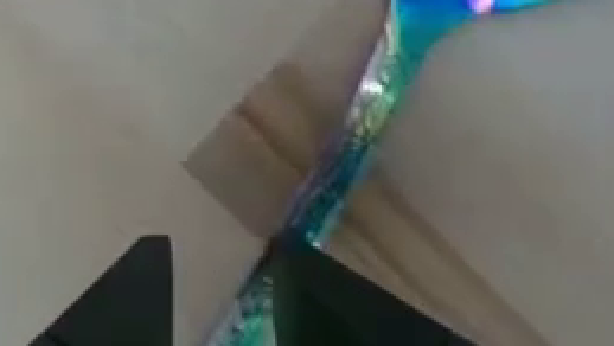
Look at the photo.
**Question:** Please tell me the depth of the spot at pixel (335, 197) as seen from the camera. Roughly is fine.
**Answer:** ~5 inches

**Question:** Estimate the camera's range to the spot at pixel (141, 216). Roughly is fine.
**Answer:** ~5 inches

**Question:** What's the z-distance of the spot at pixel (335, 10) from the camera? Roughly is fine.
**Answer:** ~5 inches

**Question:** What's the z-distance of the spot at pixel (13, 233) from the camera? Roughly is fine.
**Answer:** ~5 inches

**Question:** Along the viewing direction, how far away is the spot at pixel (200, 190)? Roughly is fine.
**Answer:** ~5 inches

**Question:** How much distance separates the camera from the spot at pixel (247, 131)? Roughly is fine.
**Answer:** ~5 inches

